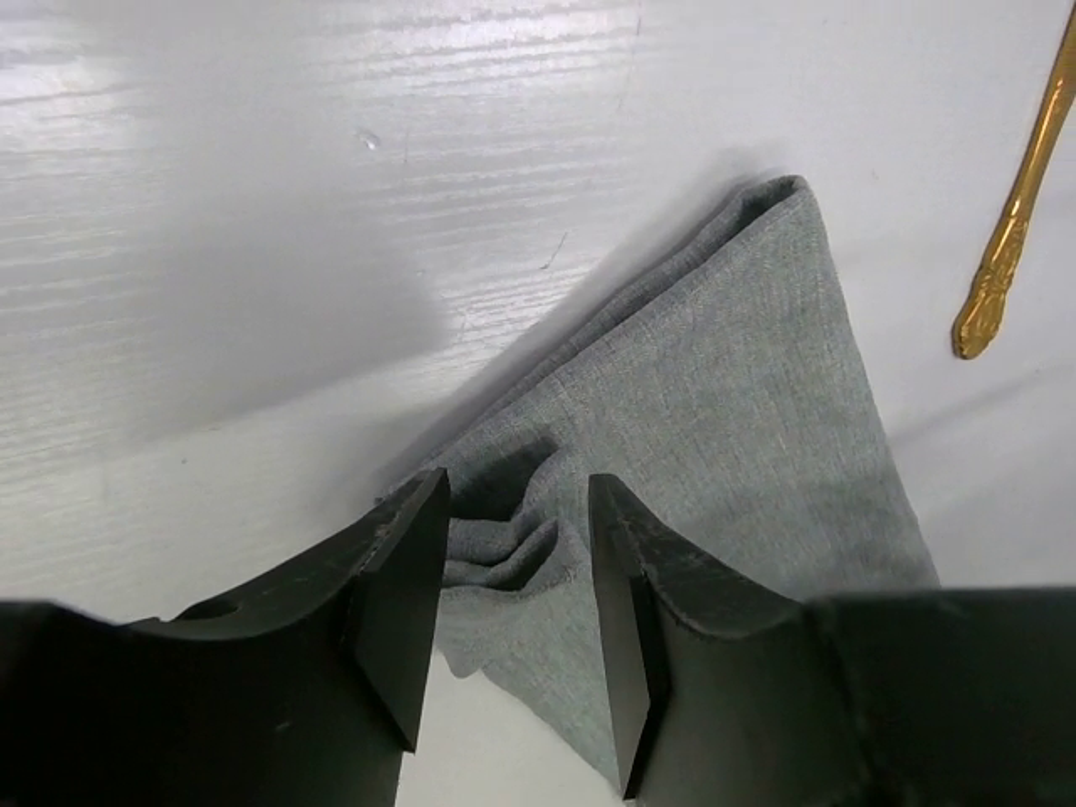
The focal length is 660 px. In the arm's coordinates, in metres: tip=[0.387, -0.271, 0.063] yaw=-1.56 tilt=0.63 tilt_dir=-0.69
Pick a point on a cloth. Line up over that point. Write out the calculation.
Cloth: at (715, 387)
Where the gripper would land: (448, 404)
Error right in the picture: about 0.097 m
Error up in the picture: about -0.011 m, after correcting for the viewing angle (in raw pixels, the point is above the landing spot)
Picture right, in the arm's axes = (cos(yaw), sin(yaw)) = (cos(-1.56), sin(-1.56)) = (0.011, -1.000)
Picture up, in the arm's axes = (-sin(yaw), cos(yaw)) = (1.000, 0.011)
Move = error right * picture right + error up * picture up = 0.097 * (0.011, -1.000) + (-0.011) * (1.000, 0.011) = (-0.010, -0.097) m
New position = tip + move = (0.387, -0.271) + (-0.010, -0.097) = (0.377, -0.368) m
Length of the move = sqrt((-0.010)^2 + (-0.097)^2) = 0.098 m
Lined up already (within 0.02 m)? 0.098 >= 0.02, so no
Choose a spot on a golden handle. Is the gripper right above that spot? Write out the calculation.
Golden handle: at (977, 323)
Where the gripper would land: (448, 404)
Error right in the picture: about 0.237 m
Error up in the picture: about -0.006 m, after correcting for the viewing angle (in raw pixels, the point is above the landing spot)
Picture right, in the arm's axes = (cos(yaw), sin(yaw)) = (cos(-1.56), sin(-1.56)) = (0.011, -1.000)
Picture up, in the arm's axes = (-sin(yaw), cos(yaw)) = (1.000, 0.011)
Move = error right * picture right + error up * picture up = 0.237 * (0.011, -1.000) + (-0.006) * (1.000, 0.011) = (-0.003, -0.237) m
New position = tip + move = (0.387, -0.271) + (-0.003, -0.237) = (0.384, -0.508) m
Length of the move = sqrt((-0.003)^2 + (-0.237)^2) = 0.237 m
Lined up (within 0.02 m)? 0.237 >= 0.02, so no
